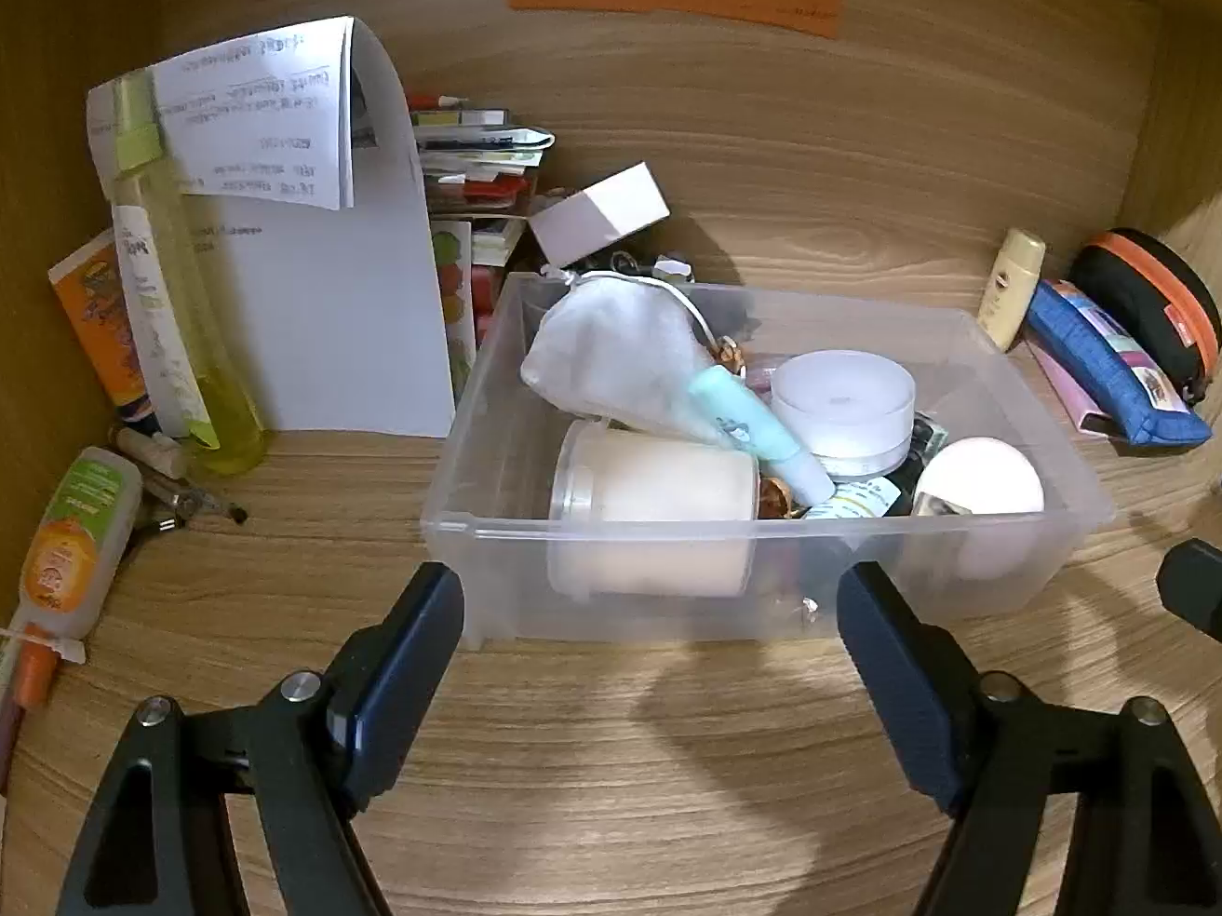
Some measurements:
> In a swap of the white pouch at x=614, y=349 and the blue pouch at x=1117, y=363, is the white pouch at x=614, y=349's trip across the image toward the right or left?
right
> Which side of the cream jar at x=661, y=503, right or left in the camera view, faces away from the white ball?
left
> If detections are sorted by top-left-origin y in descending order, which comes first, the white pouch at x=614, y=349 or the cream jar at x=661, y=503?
the cream jar
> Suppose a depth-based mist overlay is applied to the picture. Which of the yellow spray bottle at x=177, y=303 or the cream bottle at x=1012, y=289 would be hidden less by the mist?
the yellow spray bottle
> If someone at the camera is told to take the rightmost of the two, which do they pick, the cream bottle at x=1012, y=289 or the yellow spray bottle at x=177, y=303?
the cream bottle
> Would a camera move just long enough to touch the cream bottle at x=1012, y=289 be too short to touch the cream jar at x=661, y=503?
no
